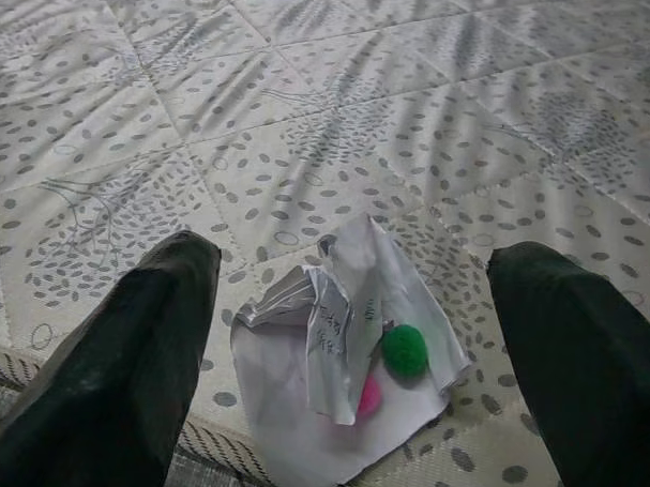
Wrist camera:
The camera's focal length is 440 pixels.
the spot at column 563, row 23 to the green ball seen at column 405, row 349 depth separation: 0.240m
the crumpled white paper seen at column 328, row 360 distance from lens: 0.145m
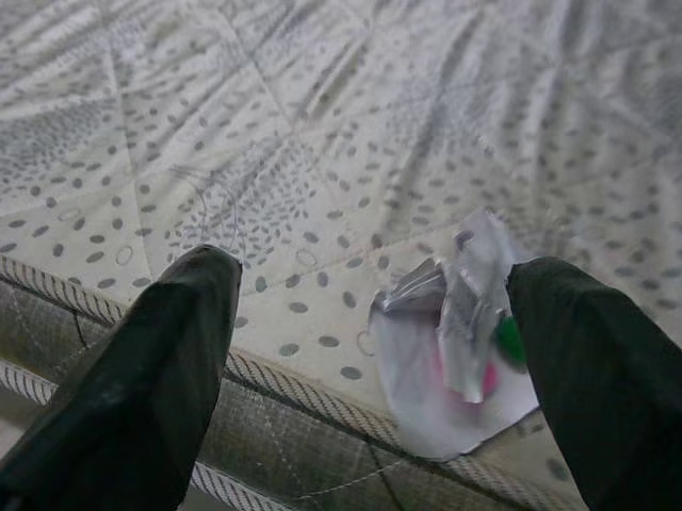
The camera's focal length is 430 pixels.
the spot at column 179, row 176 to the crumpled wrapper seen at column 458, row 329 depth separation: 0.098m
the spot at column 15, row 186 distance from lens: 0.257m
